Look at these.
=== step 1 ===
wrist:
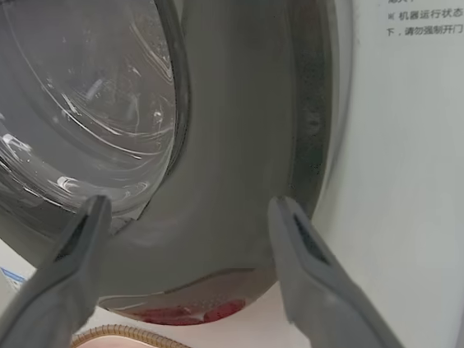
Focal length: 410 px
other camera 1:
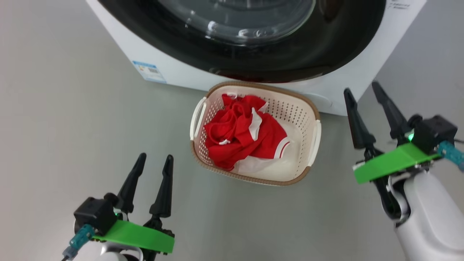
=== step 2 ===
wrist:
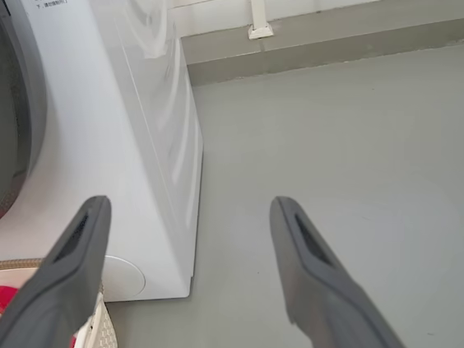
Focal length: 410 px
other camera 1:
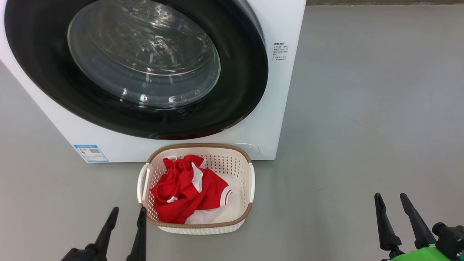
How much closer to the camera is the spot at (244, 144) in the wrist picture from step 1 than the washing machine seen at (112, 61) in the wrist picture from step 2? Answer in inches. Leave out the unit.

7.1

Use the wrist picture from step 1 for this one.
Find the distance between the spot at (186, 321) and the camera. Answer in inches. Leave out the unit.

12.6

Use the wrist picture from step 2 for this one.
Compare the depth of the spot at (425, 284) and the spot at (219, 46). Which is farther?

spot at (219, 46)

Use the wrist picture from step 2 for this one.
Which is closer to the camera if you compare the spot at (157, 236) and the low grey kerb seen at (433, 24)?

spot at (157, 236)

